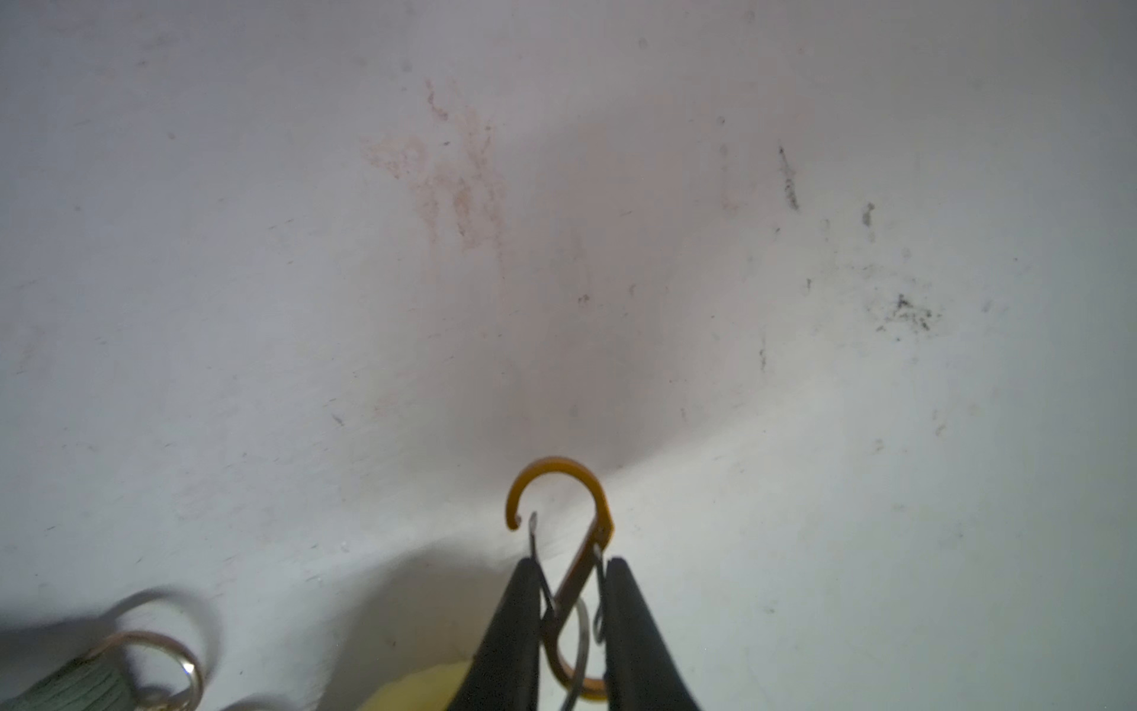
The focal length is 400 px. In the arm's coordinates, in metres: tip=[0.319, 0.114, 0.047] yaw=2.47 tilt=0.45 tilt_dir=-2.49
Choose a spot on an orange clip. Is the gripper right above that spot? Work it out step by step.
Orange clip: pixel (557, 467)
Going straight down, the gripper lands at: (558, 513)
Gap right in the picture ~ 0.000 m
Gap up in the picture ~ 0.014 m
Picture right, in the arm's axes = (cos(yaw), sin(yaw)) = (cos(2.47), sin(2.47)) = (-0.783, 0.622)
Picture up, in the arm's axes = (-sin(yaw), cos(yaw)) = (-0.622, -0.783)
Move = gap right * picture right + gap up * picture up = 0.000 * (-0.783, 0.622) + 0.014 * (-0.622, -0.783) = (-0.009, -0.011) m
New position = tip + move = (0.319, 0.114) + (-0.009, -0.011) = (0.310, 0.103) m
Length of the move = sqrt((-0.009)**2 + (-0.011)**2) = 0.014 m
Lined up (within 0.02 m)? 0.014 < 0.02, so yes
